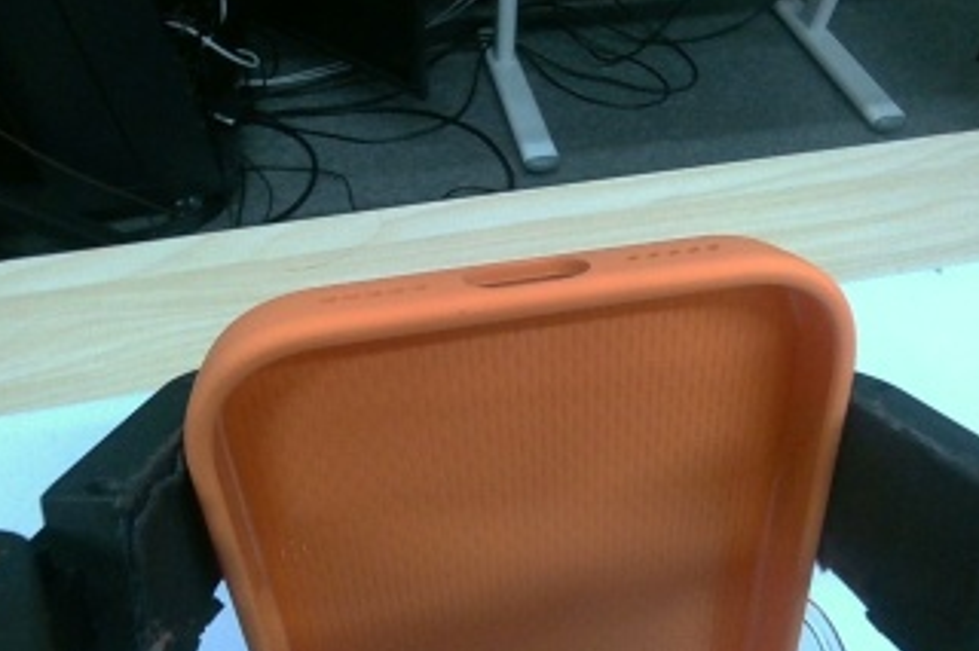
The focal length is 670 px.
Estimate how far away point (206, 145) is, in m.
1.159
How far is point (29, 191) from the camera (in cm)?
108.1
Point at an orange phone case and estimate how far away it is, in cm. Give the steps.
Position in the image: (512, 444)
Edges: (194, 479), (827, 479)
Span in pixels = 827 − 194 = 633 px
Real span ≈ 7.3 cm
Distance from the camera = focal length × real span ÷ span in pixels = 670 × 7.3 ÷ 633 = 7.7 cm
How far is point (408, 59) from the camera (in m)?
1.240
